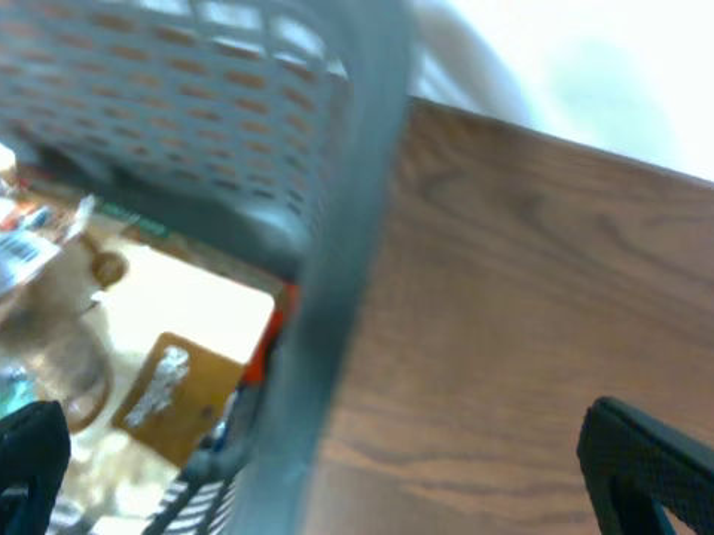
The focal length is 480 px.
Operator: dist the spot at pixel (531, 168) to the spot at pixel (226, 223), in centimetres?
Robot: 29.6
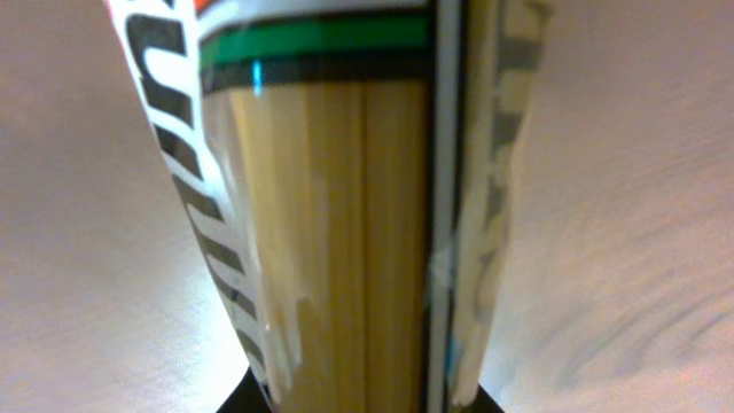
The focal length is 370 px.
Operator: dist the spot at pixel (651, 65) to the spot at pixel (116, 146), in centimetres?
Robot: 20.0
